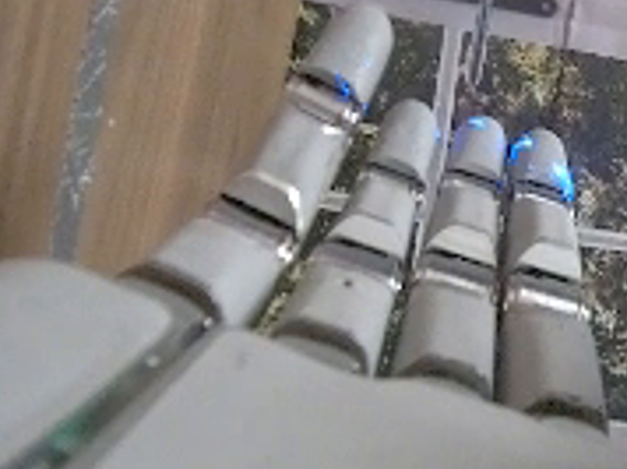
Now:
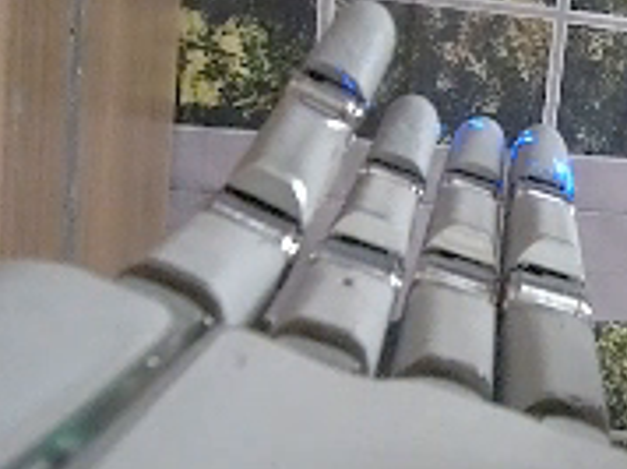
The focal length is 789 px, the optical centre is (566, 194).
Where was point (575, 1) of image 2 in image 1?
out of view
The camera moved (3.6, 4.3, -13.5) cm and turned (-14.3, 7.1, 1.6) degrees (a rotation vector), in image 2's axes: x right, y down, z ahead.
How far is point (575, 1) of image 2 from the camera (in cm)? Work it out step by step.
In image 1: out of view, so can't triangulate
Depth: about 68.7 cm
